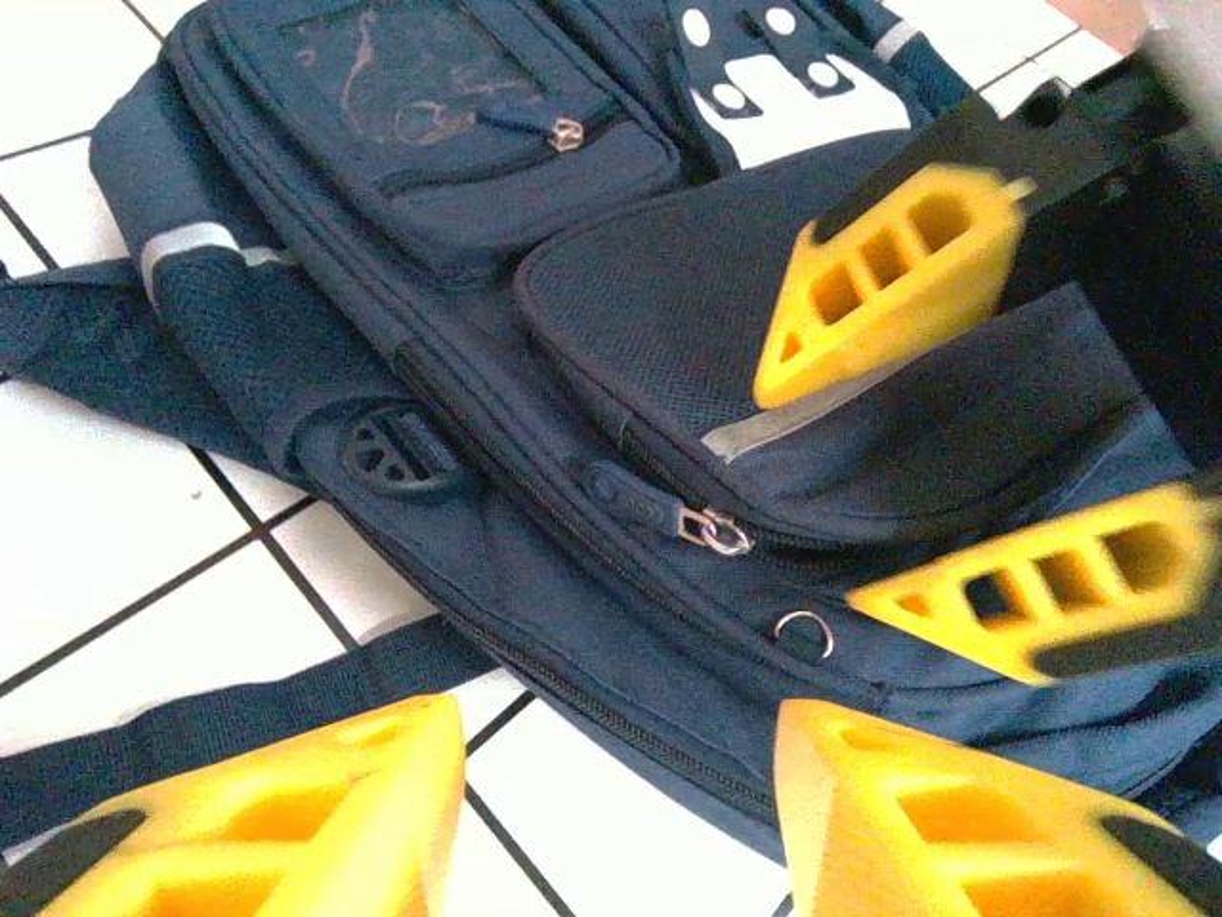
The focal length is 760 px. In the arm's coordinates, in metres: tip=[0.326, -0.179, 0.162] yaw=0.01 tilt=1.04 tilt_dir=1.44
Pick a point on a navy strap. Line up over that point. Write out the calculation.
Navy strap: at (58, 782)
Spot straight below the gripper: (499, 853)
Error right in the picture ≈ -0.122 m
Error up in the picture ≈ 0.014 m
Picture right, in the arm's axes = (cos(yaw), sin(yaw)) = (cos(0.01), sin(0.01)) = (1.000, 0.010)
Picture up, in the arm's axes = (-sin(yaw), cos(yaw)) = (-0.010, 1.000)
Move = error right * picture right + error up * picture up = -0.122 * (1.000, 0.010) + 0.014 * (-0.010, 1.000) = (-0.122, 0.013) m
Goal = tip + move = (0.326, -0.179) + (-0.122, 0.013) = (0.204, -0.166) m
Distance to move = sqrt((-0.122)^2 + 0.013^2) = 0.123 m
Lined up already (within 0.02 m)? 0.123 >= 0.02, so no
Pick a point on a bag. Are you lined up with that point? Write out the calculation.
Bag: at (527, 415)
Spot straight below the gripper: (499, 853)
Error right in the picture ≈ -0.008 m (measured parallel to the ground, though from here the point appears right of the landing spot)
Error up in the picture ≈ 0.097 m
Picture right, in the arm's axes = (cos(yaw), sin(yaw)) = (cos(0.01), sin(0.01)) = (1.000, 0.010)
Picture up, in the arm's axes = (-sin(yaw), cos(yaw)) = (-0.010, 1.000)
Move = error right * picture right + error up * picture up = -0.008 * (1.000, 0.010) + 0.097 * (-0.010, 1.000) = (-0.009, 0.097) m
Goal = tip + move = (0.326, -0.179) + (-0.009, 0.097) = (0.317, -0.082) m
Distance to move = sqrt((-0.009)^2 + 0.097^2) = 0.097 m
Lined up (within 0.02 m)? 0.097 >= 0.02, so no
